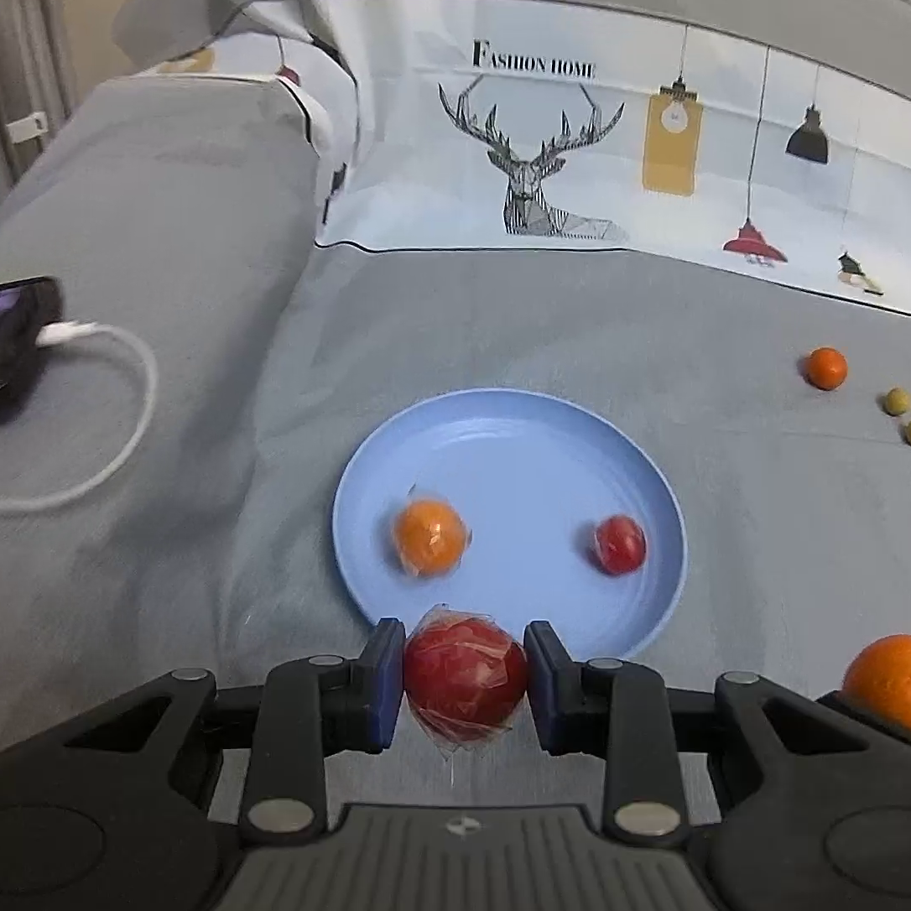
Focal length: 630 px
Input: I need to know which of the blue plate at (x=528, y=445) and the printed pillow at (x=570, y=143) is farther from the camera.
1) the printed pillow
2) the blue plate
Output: 1)
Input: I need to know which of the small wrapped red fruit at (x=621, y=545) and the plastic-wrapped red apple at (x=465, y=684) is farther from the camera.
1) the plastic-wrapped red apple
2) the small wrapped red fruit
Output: 2)
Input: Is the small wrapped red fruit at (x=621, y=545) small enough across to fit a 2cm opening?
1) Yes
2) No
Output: 2)
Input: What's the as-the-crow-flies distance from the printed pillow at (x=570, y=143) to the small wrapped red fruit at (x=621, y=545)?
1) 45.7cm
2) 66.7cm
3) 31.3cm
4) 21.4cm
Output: 1)
